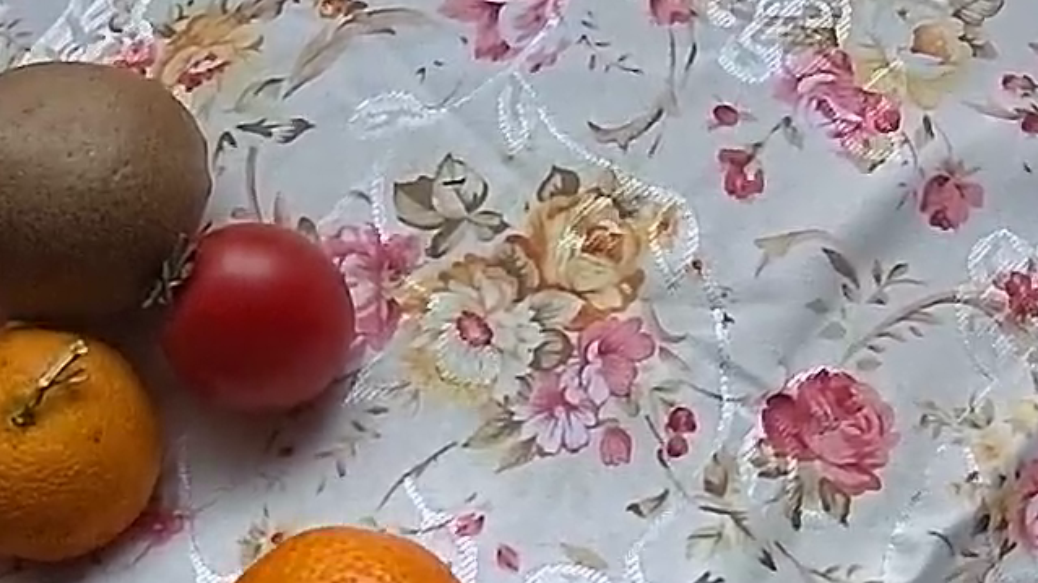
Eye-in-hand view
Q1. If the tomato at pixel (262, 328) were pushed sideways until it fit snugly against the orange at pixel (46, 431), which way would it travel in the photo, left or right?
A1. left

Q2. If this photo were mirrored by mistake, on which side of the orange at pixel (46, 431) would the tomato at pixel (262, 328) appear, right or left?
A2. left

